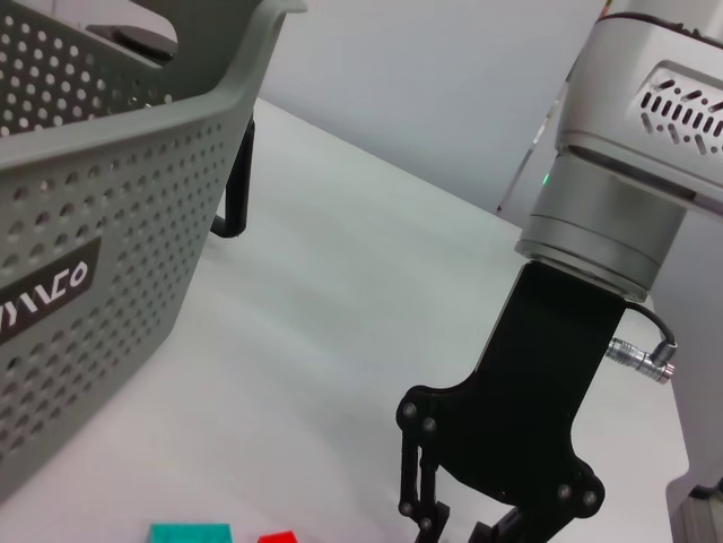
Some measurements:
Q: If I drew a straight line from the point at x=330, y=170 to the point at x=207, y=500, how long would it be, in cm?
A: 50.4
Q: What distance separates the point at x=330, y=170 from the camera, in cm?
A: 75.2
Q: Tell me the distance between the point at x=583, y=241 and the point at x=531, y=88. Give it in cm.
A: 63.0
